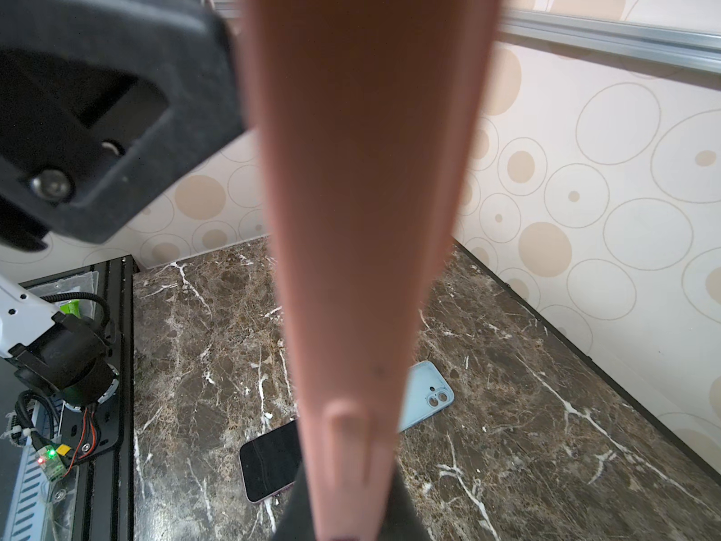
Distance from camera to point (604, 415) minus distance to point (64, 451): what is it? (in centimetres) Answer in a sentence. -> The front-to-back separation from point (64, 451) back to point (604, 415) is 10.1 cm.
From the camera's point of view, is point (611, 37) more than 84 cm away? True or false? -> False
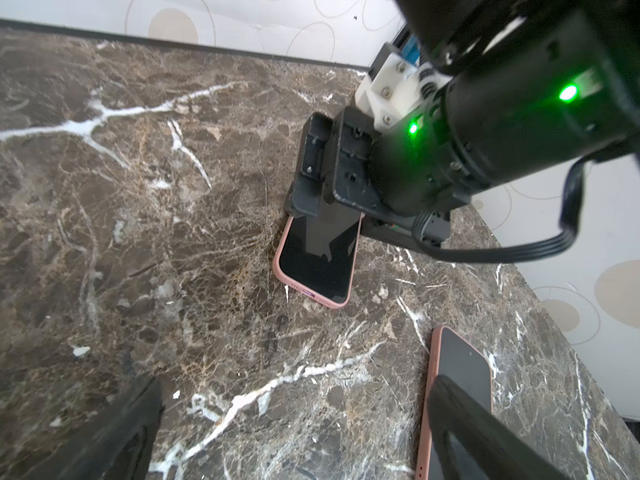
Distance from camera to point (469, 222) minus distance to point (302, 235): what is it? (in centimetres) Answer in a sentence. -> The front-to-back separation from point (302, 235) back to point (469, 222) is 21.2 cm.
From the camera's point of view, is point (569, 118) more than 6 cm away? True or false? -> True
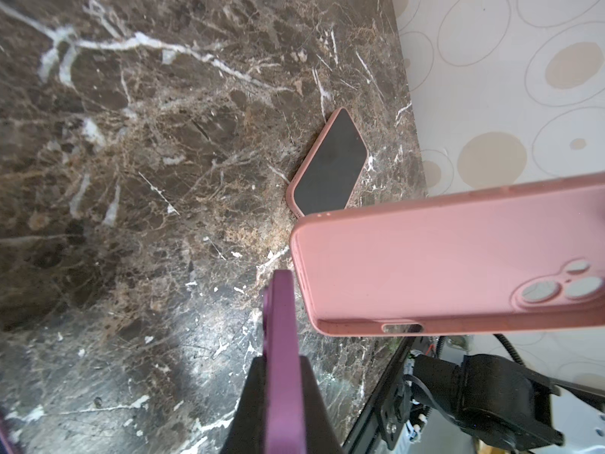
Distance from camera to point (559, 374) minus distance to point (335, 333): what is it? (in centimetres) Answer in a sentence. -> The front-to-back separation from point (335, 333) back to point (559, 374) is 42.8 cm.
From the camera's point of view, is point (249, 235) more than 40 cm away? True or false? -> False
